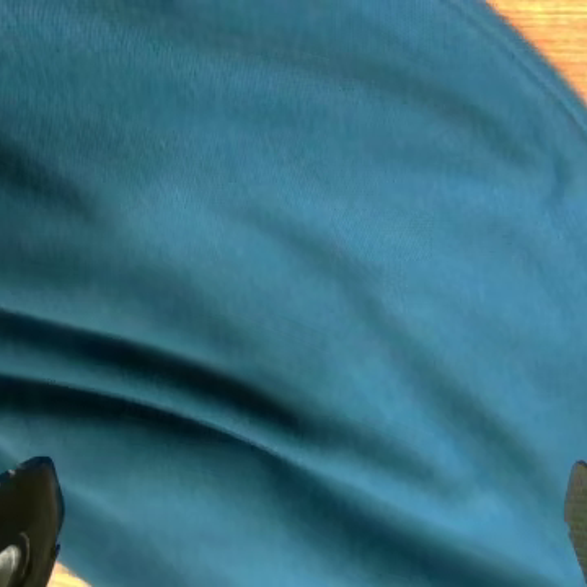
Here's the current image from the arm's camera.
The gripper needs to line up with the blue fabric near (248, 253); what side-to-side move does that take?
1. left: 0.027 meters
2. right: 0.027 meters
1
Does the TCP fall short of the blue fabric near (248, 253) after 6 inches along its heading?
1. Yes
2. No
2
